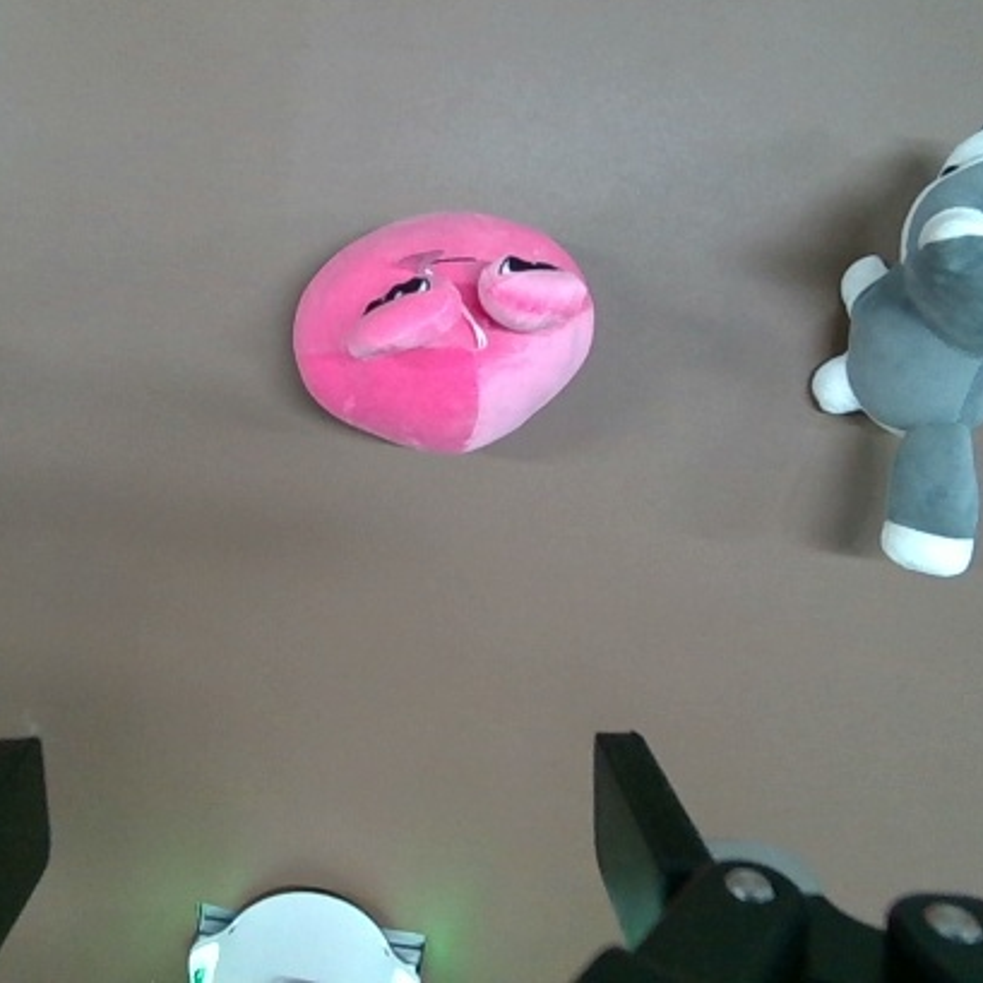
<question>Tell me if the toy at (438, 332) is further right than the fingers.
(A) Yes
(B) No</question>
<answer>A</answer>
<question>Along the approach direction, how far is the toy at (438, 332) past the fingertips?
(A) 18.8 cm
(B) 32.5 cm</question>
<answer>B</answer>
